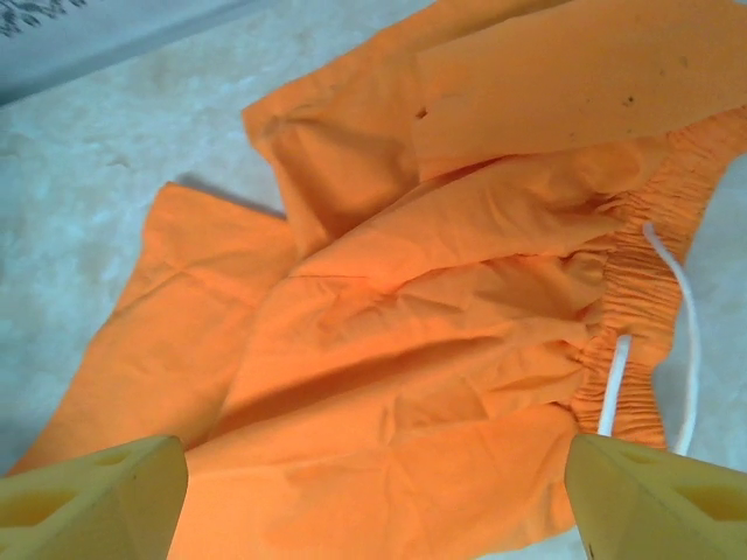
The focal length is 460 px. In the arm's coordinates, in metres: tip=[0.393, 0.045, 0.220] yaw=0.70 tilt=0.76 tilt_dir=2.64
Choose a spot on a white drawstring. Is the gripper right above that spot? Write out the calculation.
White drawstring: pixel (695, 350)
Going straight down, the gripper lands at: (472, 423)
Offset right in the image ≈ 0.120 m
Offset up in the image ≈ 0.038 m
Image right, in the arm's axes = (cos(yaw), sin(yaw)) = (cos(0.70), sin(0.70)) = (0.765, 0.644)
Image up, in the arm's axes = (-sin(yaw), cos(yaw)) = (-0.644, 0.765)
Move = offset right × image right + offset up × image up = 0.120 × (0.765, 0.644) + 0.038 × (-0.644, 0.765) = (0.067, 0.106) m
New position = tip + move = (0.393, 0.045) + (0.067, 0.106) = (0.460, 0.151) m
Distance to move = √(0.067² + 0.106²) = 0.125 m
Lined up (within 0.02 m)? 0.125 ≥ 0.02, so no
